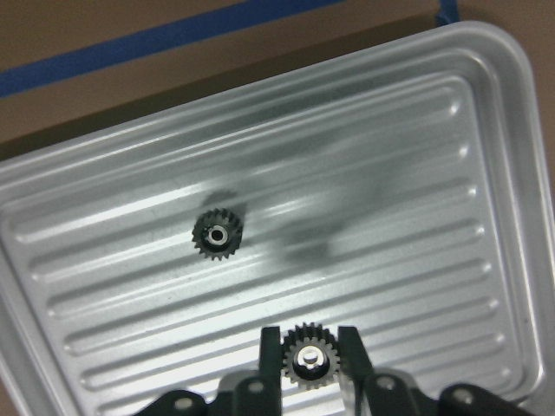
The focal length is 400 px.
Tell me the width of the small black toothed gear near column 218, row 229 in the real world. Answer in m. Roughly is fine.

0.02

